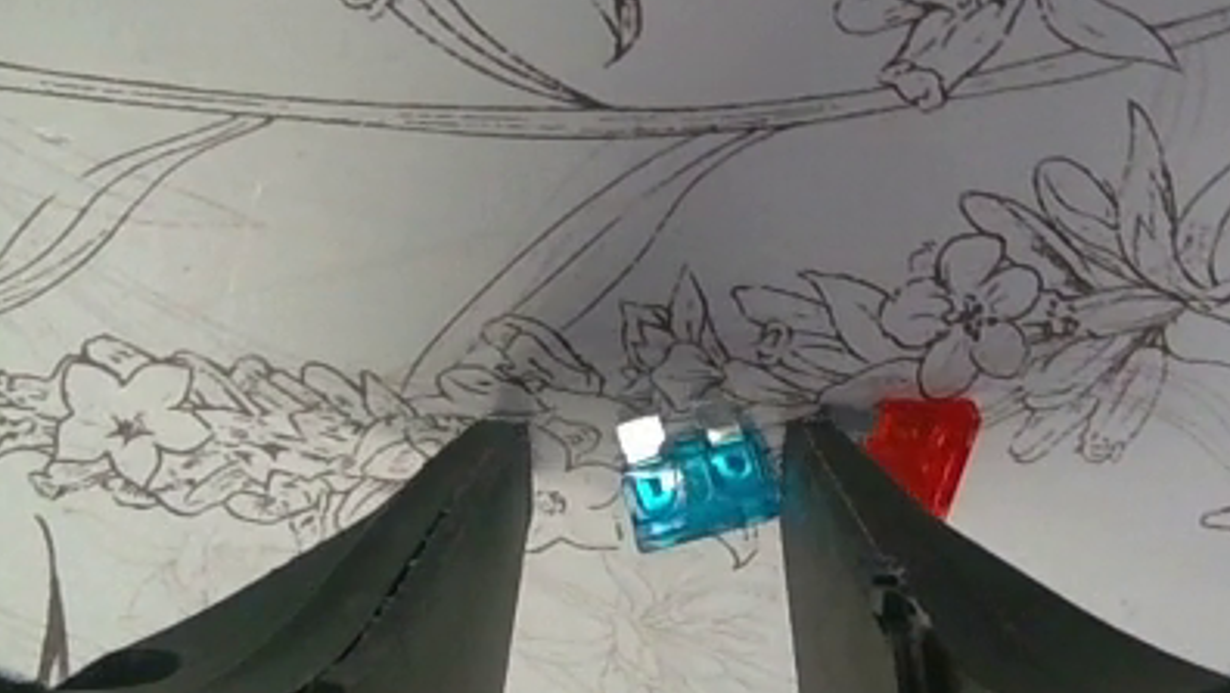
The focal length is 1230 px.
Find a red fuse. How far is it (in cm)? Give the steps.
Pixel: (920, 439)
Edge pixels: (873, 430), (963, 462)
Span in pixels = √((963 - 873)² + (462 - 430)²) = 96 px
Physical span ≈ 1.2 cm
Distance from the camera = focal length · physical span / span in pixels = 1230 · 1.2 / 96 = 15.4 cm
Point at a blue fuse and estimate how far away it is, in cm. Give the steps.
Pixel: (706, 480)
Edge pixels: (622, 492), (766, 453)
Span in pixels = √((766 - 622)² + (492 - 453)²) = 149 px
Physical span ≈ 1.8 cm
Distance from the camera = focal length · physical span / span in pixels = 1230 · 1.8 / 149 = 14.9 cm
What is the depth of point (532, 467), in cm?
15.3
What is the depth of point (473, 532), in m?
0.106
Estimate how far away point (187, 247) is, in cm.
13.7
